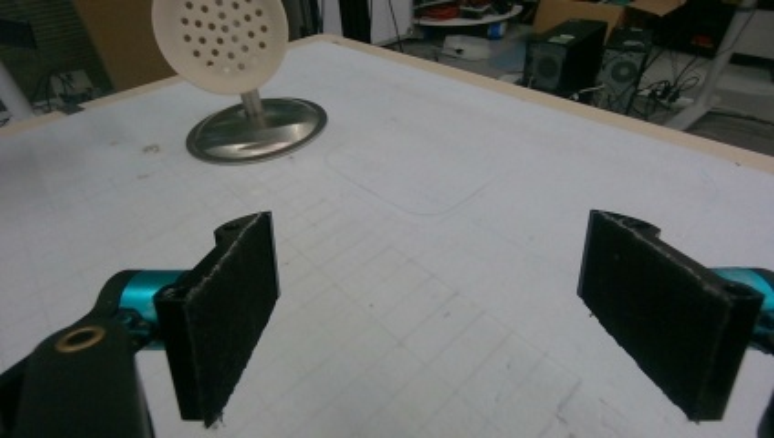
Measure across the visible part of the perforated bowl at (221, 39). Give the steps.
True span ≈ 10.3 cm
Edge pixels: (161, 47), (285, 47)
Apparent span = 285 − 161 = 124 px
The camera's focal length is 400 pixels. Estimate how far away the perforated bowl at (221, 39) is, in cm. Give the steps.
Distance from the camera = focal length × true span / apparent span = 400 × 10.3 / 124 = 33.2 cm
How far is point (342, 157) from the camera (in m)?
0.370
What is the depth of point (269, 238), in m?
0.098
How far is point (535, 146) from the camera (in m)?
0.363
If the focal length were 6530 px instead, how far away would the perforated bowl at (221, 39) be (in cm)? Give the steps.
Distance from the camera = focal length × true span / apparent span = 6530 × 10.3 / 124 = 542.4 cm
